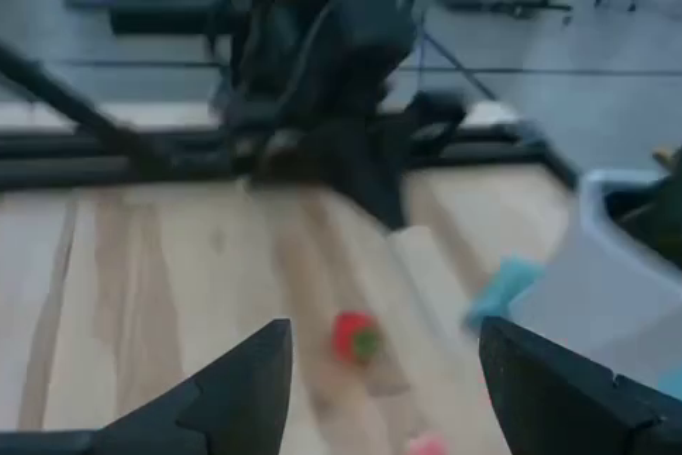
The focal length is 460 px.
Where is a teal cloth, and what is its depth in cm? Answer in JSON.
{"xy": [516, 276], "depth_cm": 44.4}
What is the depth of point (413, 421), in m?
0.341
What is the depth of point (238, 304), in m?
0.396
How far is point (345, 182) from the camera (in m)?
0.316
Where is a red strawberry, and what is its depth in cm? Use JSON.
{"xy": [357, 331], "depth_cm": 34.8}
